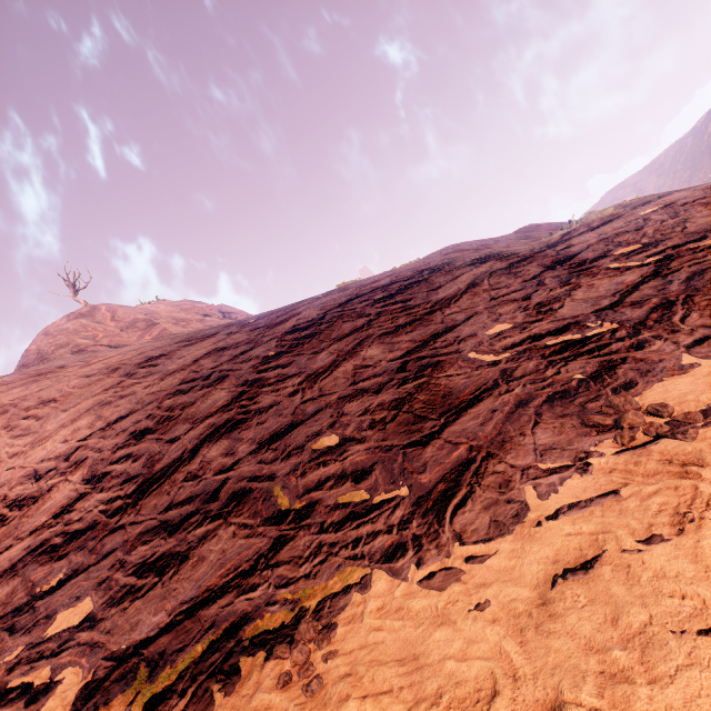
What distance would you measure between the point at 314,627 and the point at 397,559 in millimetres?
673

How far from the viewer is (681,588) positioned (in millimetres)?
1426

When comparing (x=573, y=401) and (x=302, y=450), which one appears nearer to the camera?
(x=573, y=401)

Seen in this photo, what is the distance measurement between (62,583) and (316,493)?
10.9 feet

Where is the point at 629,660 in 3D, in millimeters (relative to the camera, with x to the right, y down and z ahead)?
(1005, 1119, 1305)

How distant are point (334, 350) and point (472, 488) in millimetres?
4507

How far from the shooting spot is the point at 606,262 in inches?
233

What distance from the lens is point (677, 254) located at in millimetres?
5086

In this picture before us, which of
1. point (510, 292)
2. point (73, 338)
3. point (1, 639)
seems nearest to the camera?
point (1, 639)

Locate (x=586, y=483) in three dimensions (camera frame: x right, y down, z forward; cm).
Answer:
(148, 82, 228)

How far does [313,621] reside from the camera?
2.26 meters

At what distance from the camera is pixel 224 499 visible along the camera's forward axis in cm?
429

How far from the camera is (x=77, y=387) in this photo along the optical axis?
404 inches

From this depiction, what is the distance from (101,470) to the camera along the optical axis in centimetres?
635

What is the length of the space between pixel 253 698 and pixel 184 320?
27.6 meters

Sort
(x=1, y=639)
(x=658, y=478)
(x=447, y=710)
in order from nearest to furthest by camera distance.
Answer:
(x=447, y=710), (x=658, y=478), (x=1, y=639)

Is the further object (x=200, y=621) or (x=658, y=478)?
(x=200, y=621)

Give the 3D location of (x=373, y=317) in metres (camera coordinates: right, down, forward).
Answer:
(0.40, -0.84, 7.78)

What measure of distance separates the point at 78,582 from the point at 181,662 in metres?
2.54

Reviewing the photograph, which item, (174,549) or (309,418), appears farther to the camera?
(309,418)

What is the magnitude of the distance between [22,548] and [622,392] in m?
8.04

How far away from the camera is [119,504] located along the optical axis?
17.3 feet

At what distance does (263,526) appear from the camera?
3594 millimetres
